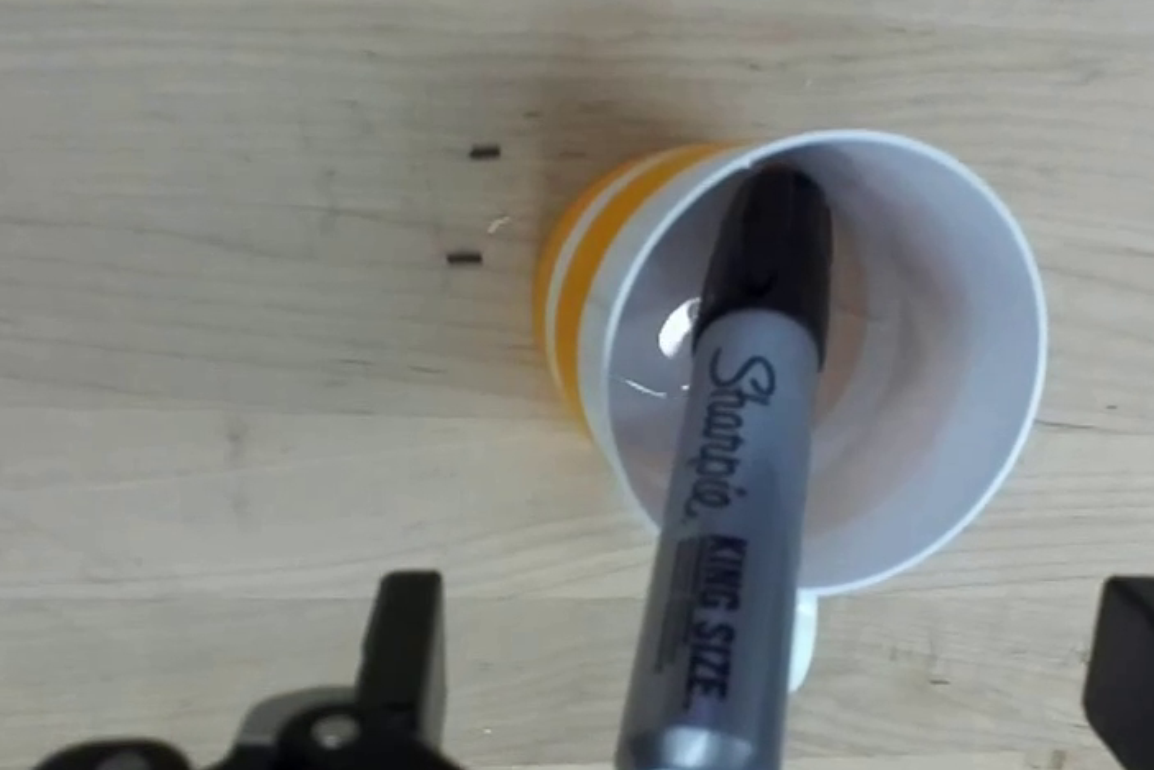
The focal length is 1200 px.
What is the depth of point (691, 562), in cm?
16.3
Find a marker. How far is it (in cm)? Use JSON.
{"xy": [718, 508], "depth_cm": 16.9}
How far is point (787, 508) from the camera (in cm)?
17.3
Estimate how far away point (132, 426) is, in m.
0.248
